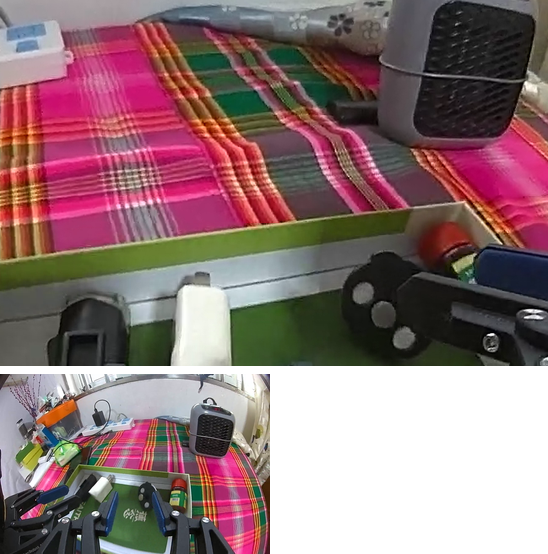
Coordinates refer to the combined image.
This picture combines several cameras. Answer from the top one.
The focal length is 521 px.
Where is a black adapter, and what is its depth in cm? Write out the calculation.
Pixel: (83, 346)
Edge pixels: (48, 362), (127, 362)
Size in the image = 127 − 48 = 79 px
Real size ≈ 2.8 cm
Depth = focal length × real size ÷ size in the image = 521 × 2.8 ÷ 79 = 18.5 cm
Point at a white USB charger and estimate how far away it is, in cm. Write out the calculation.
Pixel: (199, 353)
Edge pixels: (172, 346), (231, 351)
Size in the image = √((231 − 172)² + (351 − 346)²) = 59 px
Real size ≈ 2.0 cm
Depth = focal length × real size ÷ size in the image = 521 × 2.0 ÷ 59 = 17.7 cm
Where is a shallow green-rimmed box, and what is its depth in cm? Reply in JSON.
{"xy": [121, 252], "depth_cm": 20.0}
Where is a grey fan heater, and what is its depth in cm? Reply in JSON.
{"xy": [453, 65], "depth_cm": 29.6}
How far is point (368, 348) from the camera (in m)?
0.216
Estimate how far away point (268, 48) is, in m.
0.460
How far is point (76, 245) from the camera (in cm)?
25.7
